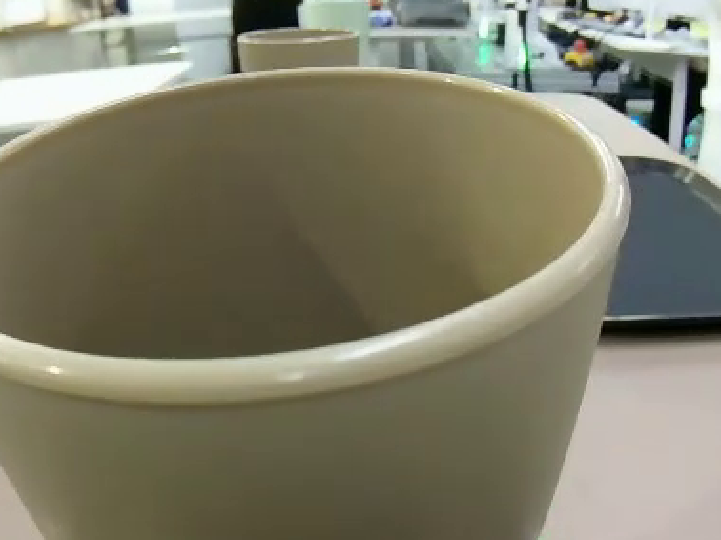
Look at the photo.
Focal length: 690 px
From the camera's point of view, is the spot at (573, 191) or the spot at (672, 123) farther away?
The spot at (672, 123)
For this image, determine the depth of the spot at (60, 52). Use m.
3.846 meters
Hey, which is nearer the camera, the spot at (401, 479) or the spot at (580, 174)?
The spot at (401, 479)
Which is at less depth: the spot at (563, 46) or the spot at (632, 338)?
The spot at (632, 338)
